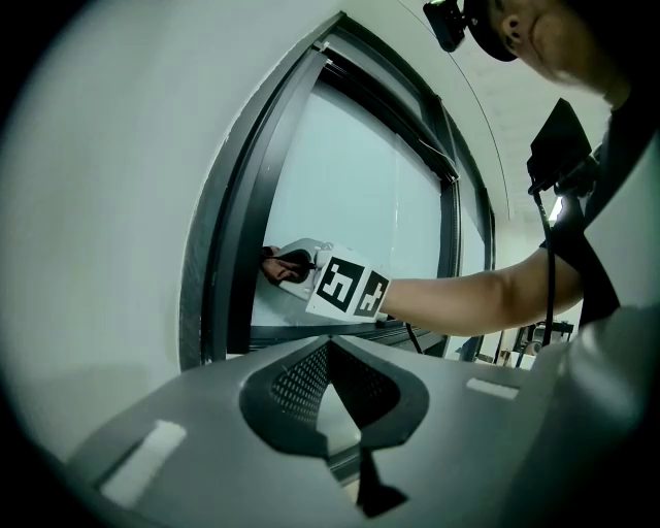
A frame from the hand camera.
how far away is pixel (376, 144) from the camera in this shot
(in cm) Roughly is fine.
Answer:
Close to 45 centimeters.
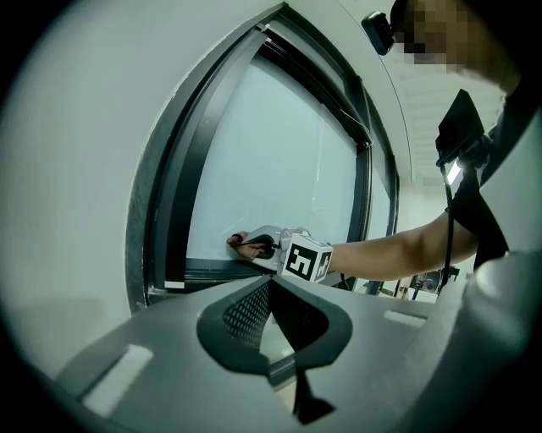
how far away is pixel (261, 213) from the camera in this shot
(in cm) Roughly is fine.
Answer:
Close to 36 centimeters.
